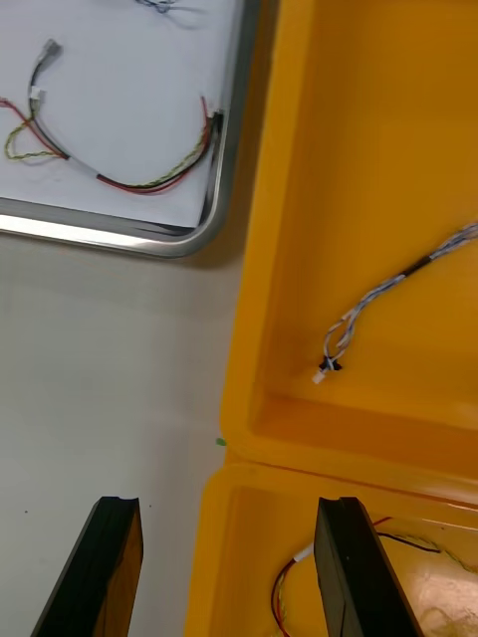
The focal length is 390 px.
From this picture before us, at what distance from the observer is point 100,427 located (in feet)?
1.001

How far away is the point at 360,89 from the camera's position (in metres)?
0.249

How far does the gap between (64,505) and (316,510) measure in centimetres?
20.3

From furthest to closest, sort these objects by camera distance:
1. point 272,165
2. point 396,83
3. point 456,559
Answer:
1. point 456,559
2. point 396,83
3. point 272,165

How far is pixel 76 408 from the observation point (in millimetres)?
306

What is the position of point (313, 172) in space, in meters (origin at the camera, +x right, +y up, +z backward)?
(0.055, 0.097, -0.260)

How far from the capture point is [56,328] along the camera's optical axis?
0.982 feet

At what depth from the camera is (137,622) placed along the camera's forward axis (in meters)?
0.331

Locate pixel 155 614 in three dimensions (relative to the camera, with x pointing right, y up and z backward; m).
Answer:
(-0.063, -0.249, -0.326)

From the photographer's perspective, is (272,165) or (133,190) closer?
(272,165)

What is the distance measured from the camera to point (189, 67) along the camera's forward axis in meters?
0.262

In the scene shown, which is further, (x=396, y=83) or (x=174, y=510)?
(x=174, y=510)

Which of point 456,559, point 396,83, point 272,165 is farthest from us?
point 456,559

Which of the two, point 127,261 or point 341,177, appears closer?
point 341,177

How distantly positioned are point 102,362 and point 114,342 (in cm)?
1.9

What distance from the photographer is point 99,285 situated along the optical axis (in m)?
0.291

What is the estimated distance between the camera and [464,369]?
0.865 feet

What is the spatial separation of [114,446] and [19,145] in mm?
236

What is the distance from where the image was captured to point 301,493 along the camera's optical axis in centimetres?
22.4

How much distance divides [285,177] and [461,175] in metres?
0.129

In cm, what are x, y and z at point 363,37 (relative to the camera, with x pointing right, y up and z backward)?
(8.4, 17.7, -24.5)

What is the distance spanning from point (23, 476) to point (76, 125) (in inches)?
10.94

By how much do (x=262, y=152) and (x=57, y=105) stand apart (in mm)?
172
